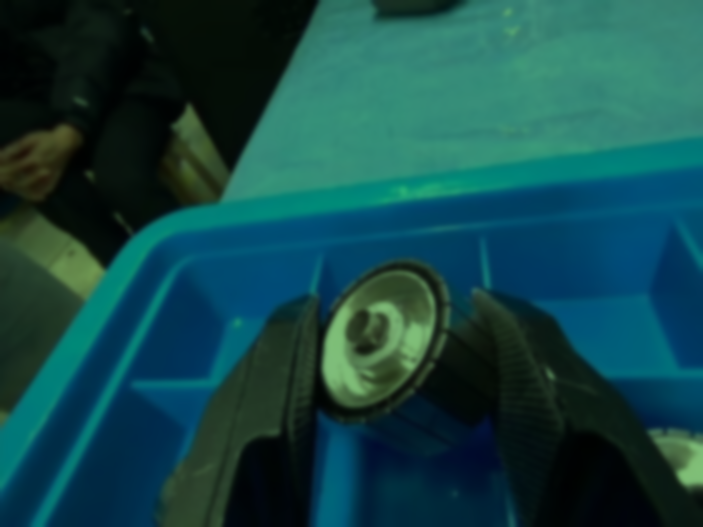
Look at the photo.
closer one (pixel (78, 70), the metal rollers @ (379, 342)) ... metal rollers @ (379, 342)
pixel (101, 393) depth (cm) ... 12.3
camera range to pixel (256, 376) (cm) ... 6.9
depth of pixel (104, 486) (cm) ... 11.7
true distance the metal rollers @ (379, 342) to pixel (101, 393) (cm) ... 9.0
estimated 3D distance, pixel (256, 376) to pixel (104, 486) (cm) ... 8.3
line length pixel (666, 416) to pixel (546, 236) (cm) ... 5.5
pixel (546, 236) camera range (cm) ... 13.0
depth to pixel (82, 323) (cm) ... 12.8
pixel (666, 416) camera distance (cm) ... 10.7
